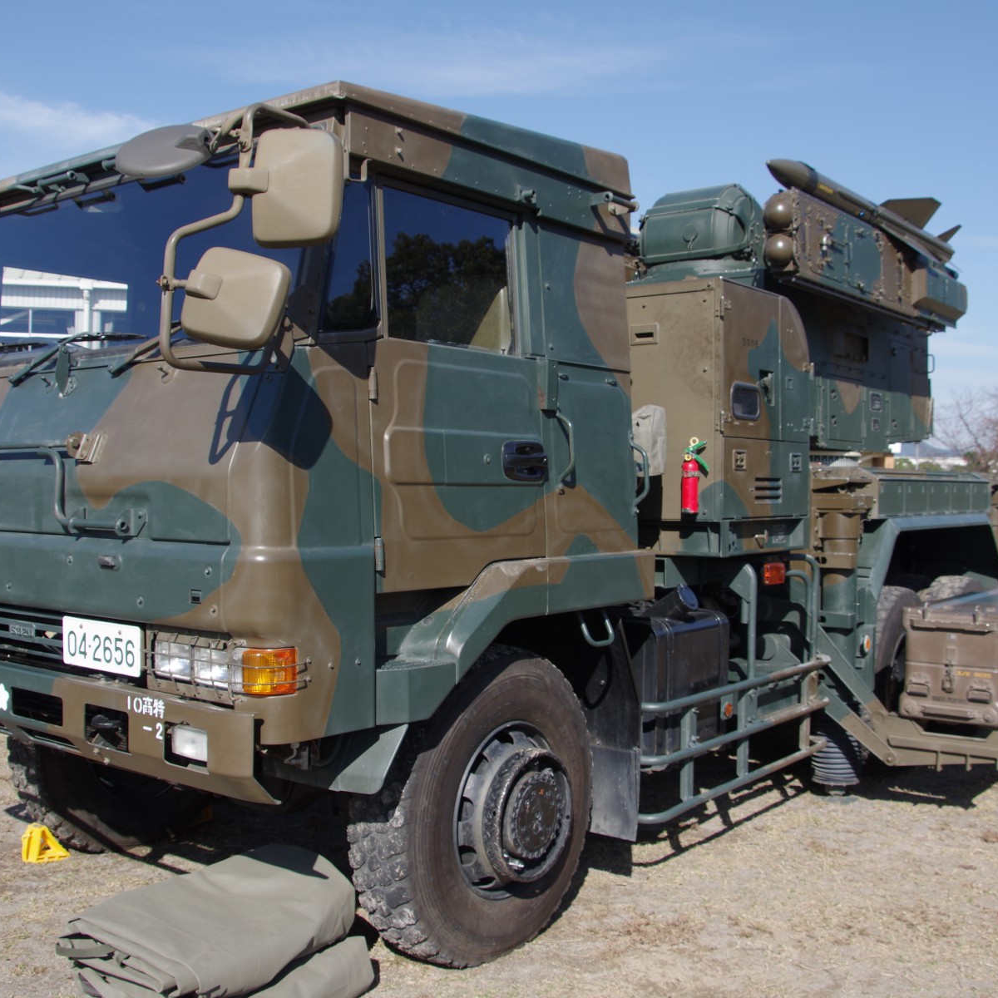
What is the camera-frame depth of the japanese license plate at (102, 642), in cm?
397.0
